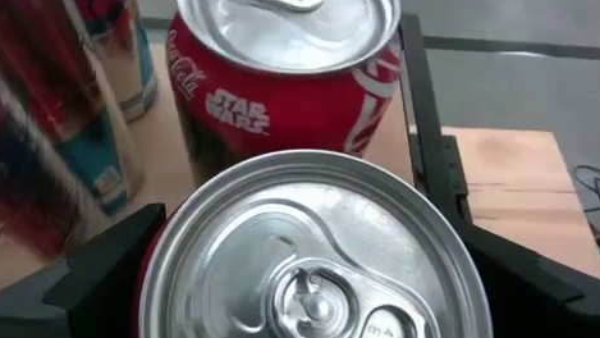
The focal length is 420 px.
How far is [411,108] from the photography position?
239 millimetres

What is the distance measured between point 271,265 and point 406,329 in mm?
24

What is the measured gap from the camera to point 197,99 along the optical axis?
10.0 centimetres

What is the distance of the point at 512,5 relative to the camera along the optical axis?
184.6 cm

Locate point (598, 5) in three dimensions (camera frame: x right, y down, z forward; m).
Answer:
(1.276, -0.703, 1.888)

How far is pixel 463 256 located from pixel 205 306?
0.04 meters

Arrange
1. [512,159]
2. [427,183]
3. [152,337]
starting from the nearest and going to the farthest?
[152,337] → [427,183] → [512,159]

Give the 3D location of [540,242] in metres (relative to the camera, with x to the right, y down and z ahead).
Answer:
(0.203, 0.062, 0.377)

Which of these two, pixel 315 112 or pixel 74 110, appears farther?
pixel 74 110

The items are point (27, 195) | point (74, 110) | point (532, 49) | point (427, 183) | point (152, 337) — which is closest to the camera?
point (152, 337)

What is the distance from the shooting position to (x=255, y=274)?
2.80 inches

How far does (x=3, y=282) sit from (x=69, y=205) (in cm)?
2.6

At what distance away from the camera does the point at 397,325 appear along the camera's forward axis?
6.9cm

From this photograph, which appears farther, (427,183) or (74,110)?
(427,183)

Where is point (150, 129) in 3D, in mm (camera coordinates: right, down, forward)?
(-81, -21, 216)

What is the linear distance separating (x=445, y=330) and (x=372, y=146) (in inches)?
6.30

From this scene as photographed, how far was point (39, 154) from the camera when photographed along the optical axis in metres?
0.10

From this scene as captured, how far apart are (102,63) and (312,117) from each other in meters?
0.12

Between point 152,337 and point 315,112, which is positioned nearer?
point 152,337

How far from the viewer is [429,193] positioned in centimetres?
19.2

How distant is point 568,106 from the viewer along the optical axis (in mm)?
1581

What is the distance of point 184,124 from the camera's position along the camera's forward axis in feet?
0.38

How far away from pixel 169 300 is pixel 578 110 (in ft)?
6.02
